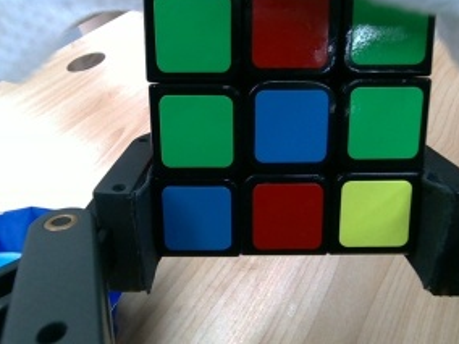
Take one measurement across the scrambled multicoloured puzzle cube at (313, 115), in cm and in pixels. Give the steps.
Real span ≈ 5.7 cm
Edges: (152, 118), (425, 114)
Span in pixels = √((425 − 152)² + (118 − 114)²) = 273 px
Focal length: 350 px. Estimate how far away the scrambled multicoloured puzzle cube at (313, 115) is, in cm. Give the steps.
Depth = focal length × real span ÷ span in pixels = 350 × 5.7 ÷ 273 = 7.3 cm
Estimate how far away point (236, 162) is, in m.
0.077
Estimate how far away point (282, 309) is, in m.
0.167
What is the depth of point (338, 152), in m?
0.076
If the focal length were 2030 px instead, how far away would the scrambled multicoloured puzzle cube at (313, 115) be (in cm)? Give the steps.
Depth = focal length × real span ÷ span in pixels = 2030 × 5.7 ÷ 273 = 42.4 cm
